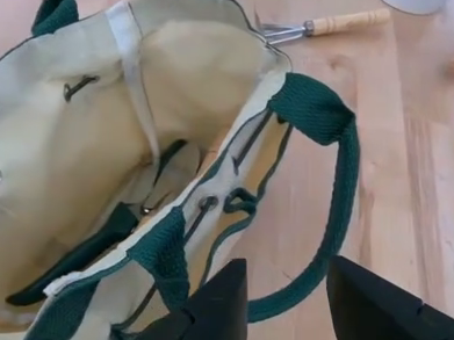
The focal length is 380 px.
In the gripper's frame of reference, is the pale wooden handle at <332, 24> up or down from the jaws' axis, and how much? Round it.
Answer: 4 inches up.
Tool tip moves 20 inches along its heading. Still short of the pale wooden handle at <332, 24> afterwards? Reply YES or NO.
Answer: NO.
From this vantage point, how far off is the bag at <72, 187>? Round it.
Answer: Roughly 9 inches.
